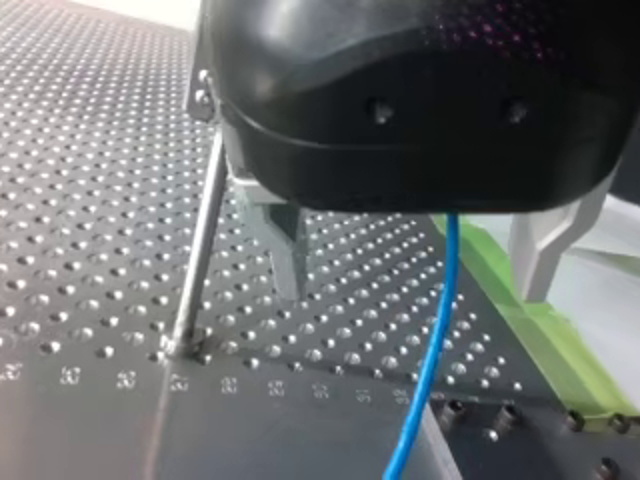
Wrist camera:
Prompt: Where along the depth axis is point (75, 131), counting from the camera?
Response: About 43.7 centimeters.

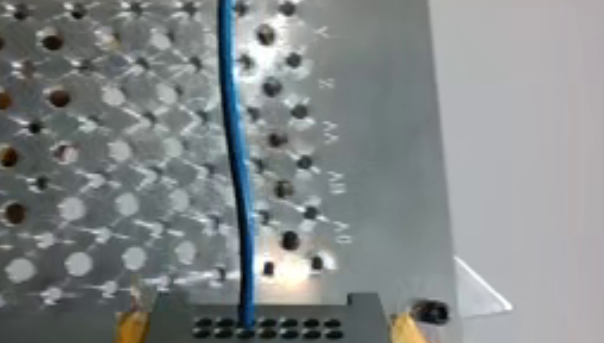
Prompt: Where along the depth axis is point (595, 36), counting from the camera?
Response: About 34.8 centimeters.

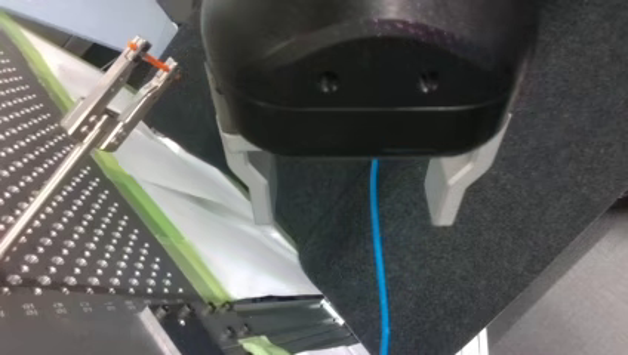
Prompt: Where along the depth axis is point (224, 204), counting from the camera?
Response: About 74.3 centimeters.

